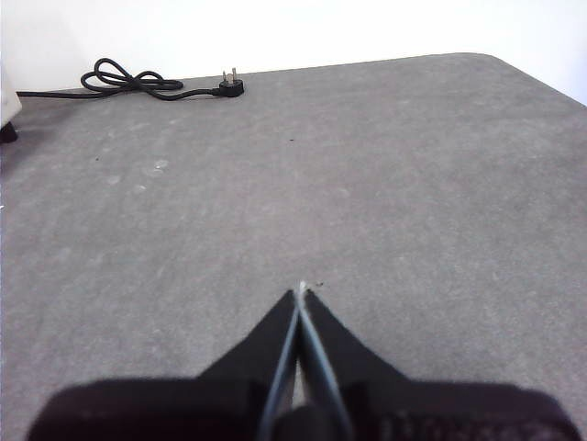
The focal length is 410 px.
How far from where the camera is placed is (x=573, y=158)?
16.37 inches

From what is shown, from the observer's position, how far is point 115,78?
657mm

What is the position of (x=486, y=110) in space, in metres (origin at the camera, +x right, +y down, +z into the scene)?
(0.234, -0.137, 0.524)

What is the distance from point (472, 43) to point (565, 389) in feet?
2.196

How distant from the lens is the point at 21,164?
472mm

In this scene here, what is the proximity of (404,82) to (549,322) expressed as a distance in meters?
0.464

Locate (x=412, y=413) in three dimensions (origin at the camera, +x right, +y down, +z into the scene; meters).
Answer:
(0.014, 0.025, 0.053)

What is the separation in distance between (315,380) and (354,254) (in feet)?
0.741

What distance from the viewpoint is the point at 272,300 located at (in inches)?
11.16

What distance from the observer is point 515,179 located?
390 millimetres

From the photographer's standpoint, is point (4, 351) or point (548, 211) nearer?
point (4, 351)

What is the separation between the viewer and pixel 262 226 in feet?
1.162

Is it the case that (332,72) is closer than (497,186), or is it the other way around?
(497,186)

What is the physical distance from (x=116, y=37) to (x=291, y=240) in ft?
1.725

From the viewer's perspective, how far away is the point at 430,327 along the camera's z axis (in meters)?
0.259

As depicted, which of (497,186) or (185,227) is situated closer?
(185,227)

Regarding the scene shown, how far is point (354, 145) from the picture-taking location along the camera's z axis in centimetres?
46.8
